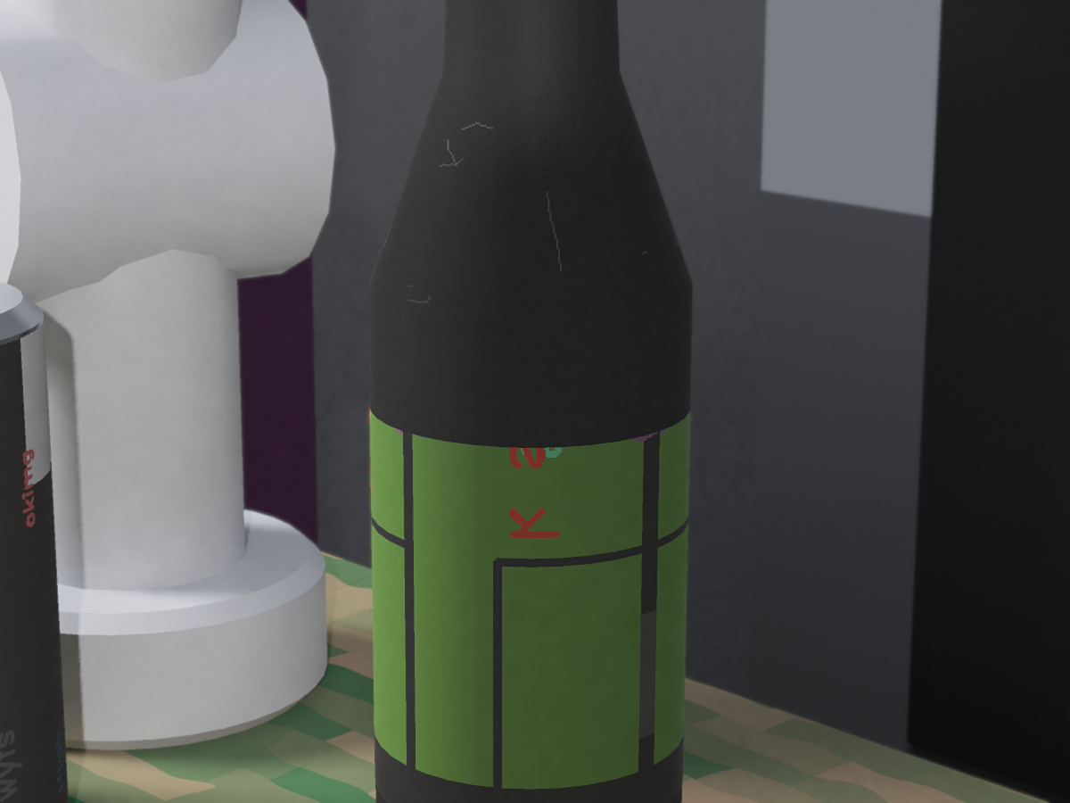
The spot at pixel 653,301 is at a depth of 42.3 cm.
The 3D distance between the spot at pixel 46,245 and the spot at pixel 653,301 comes to 18.2 cm.
The additional distance from the camera to the spot at pixel 166,587, beyond the spot at pixel 464,277, is 17.1 cm.
